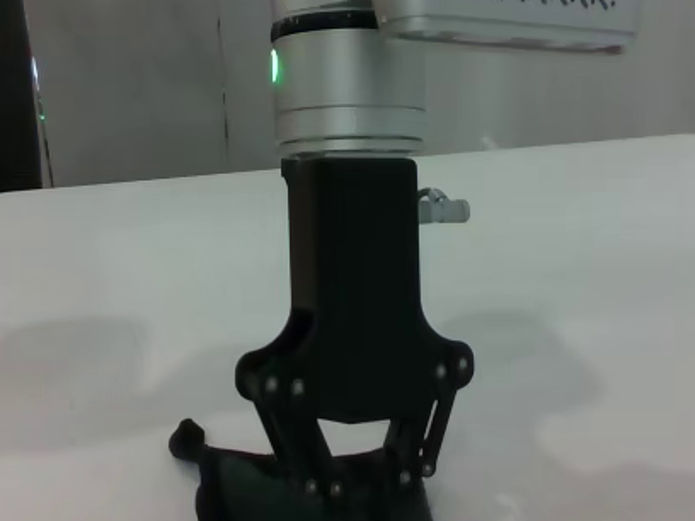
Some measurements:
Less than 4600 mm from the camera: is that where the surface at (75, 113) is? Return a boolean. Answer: True
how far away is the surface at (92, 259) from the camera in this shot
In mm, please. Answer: About 634 mm
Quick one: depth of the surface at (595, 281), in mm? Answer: About 613 mm
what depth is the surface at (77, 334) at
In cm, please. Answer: About 56 cm
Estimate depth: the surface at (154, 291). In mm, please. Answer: About 600 mm
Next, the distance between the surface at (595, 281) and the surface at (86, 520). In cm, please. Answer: About 33 cm
